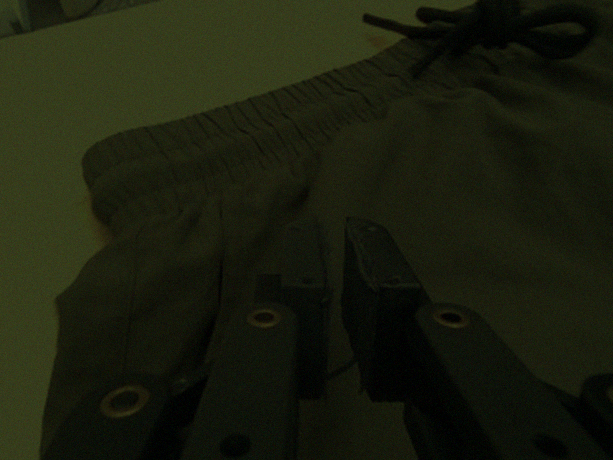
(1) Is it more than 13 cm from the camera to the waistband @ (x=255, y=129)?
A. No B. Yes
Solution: B. Yes
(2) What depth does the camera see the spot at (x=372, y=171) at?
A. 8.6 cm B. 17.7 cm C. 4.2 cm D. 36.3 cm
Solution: B. 17.7 cm
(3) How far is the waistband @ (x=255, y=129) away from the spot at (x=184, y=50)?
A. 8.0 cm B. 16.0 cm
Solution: A. 8.0 cm
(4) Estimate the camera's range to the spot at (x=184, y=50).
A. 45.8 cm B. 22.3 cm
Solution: B. 22.3 cm
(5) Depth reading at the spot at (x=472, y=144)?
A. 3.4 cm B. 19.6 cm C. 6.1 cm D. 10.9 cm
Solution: B. 19.6 cm
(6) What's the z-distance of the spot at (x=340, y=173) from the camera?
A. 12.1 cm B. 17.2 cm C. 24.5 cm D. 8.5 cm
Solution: B. 17.2 cm
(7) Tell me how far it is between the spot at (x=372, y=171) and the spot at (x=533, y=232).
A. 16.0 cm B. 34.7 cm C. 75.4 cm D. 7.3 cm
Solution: D. 7.3 cm
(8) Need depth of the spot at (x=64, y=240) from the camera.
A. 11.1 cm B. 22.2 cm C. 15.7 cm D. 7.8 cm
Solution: C. 15.7 cm
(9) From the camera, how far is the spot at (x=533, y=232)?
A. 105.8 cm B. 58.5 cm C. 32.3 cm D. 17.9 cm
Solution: D. 17.9 cm
